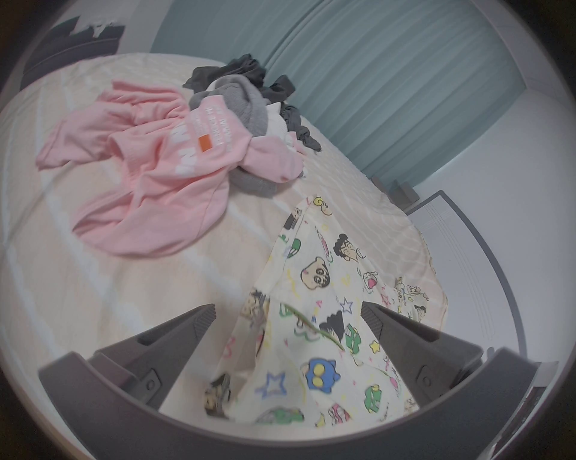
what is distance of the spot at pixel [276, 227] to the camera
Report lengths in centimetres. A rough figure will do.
22

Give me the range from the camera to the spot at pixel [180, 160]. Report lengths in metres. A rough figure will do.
0.12

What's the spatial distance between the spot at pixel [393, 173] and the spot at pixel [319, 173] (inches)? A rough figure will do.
53

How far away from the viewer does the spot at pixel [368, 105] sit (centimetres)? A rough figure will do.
94

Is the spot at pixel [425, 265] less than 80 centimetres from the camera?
yes

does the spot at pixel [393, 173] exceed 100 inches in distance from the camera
no

